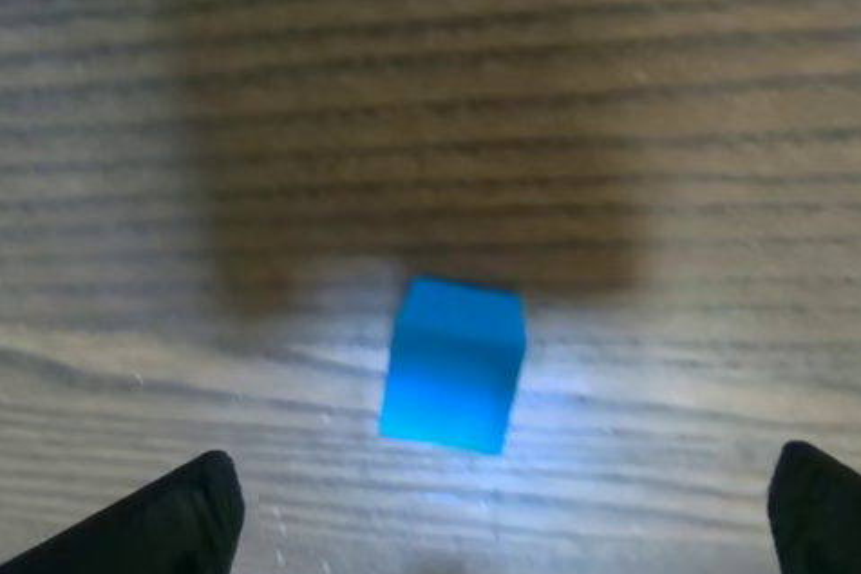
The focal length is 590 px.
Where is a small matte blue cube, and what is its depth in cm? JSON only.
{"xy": [460, 330], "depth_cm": 11.4}
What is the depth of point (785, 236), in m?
0.13
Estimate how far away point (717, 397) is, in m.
0.15
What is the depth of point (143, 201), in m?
0.13
